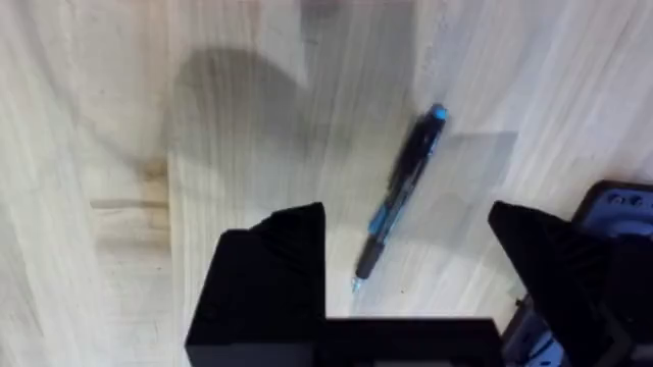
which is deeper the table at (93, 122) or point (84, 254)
point (84, 254)

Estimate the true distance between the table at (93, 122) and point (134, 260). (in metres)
0.099

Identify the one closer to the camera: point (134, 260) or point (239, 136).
point (239, 136)

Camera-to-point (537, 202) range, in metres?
0.271

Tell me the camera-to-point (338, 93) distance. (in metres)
0.211

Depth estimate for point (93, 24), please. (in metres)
0.179

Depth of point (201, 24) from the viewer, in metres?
0.185

